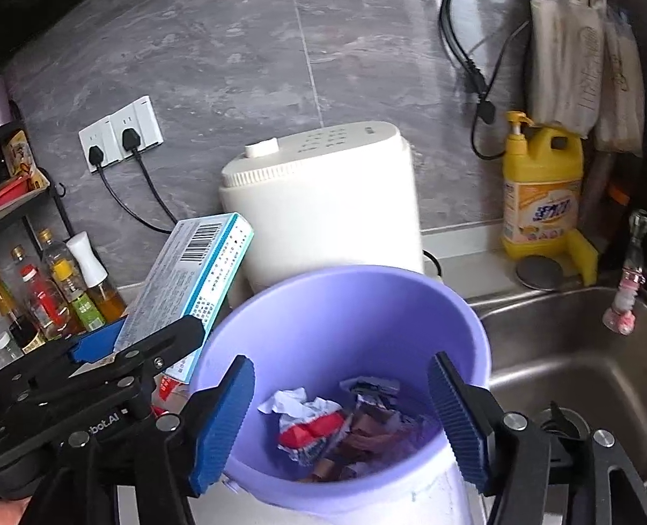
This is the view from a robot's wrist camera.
What is the depth value of the point at (614, 218) (mm)? Answer in a sentence.
I'd estimate 414 millimetres.
What depth would a depth sensor at the camera report for the point at (386, 188) (mm)? Tell me briefly.
Looks like 283 millimetres.
If you stretched a string from the point at (330, 122) straight to the point at (351, 128), how long would it be (mm)? Answer in a sentence.
My estimate is 101 millimetres.
Measure how far the point at (614, 218) and the point at (100, 224) are from each other. In mm, please. Tell me briefly.
approx 981 millimetres
Can you tell me which is farther away, the point at (301, 434) or the point at (351, 128)? Answer in a sentence.
That would be the point at (351, 128).
Please compute the straight-line distance between the point at (279, 300) and the point at (386, 188). In mm, please. Answer in a sentence.
The distance is about 134 millimetres.
How far away does the point at (330, 122) sit from the point where this was shot (mm)? Tell me briefly.
Depth: 462 millimetres.
How far from the camera would you say the point at (100, 224) is (mm)? Tell me briefly.
Maybe 555 millimetres.
